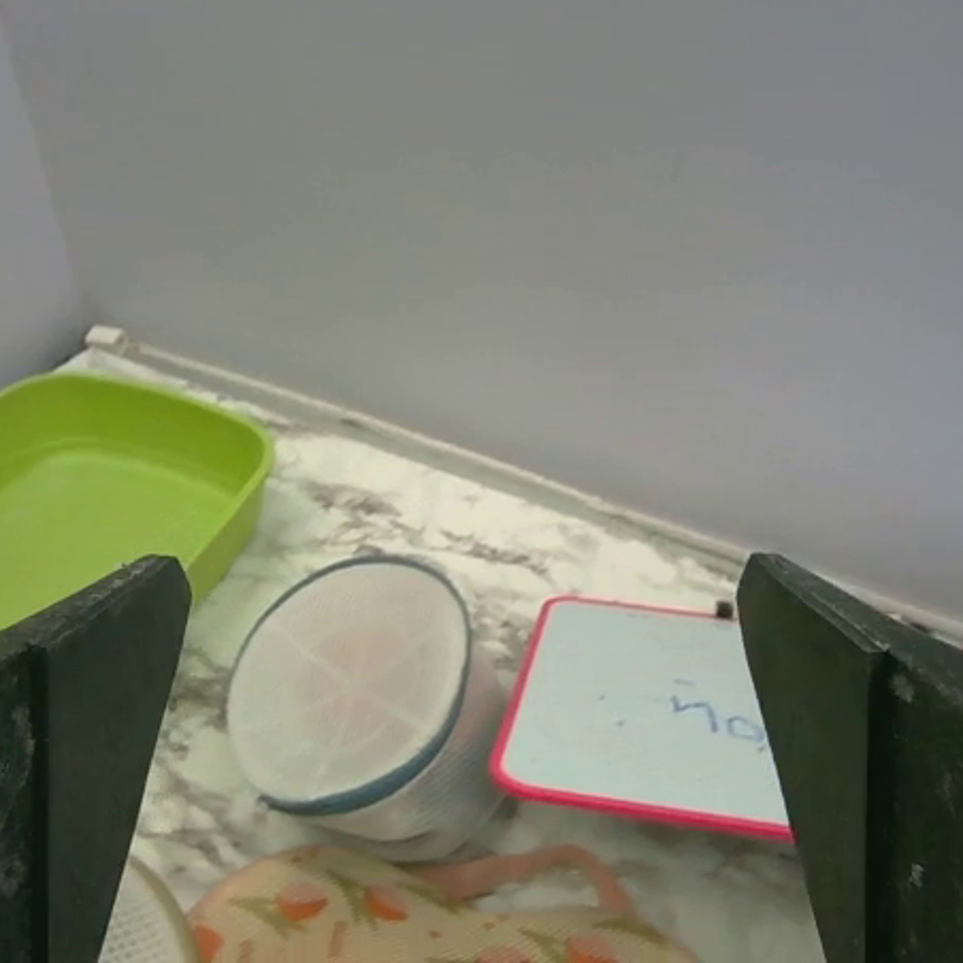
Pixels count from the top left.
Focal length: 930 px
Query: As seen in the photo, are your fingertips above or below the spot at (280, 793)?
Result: Above
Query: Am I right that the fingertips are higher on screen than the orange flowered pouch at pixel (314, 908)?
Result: Yes
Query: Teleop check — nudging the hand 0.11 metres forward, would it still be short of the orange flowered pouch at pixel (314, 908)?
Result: No
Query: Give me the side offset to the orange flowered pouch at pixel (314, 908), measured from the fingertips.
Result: Left by 9.6 centimetres
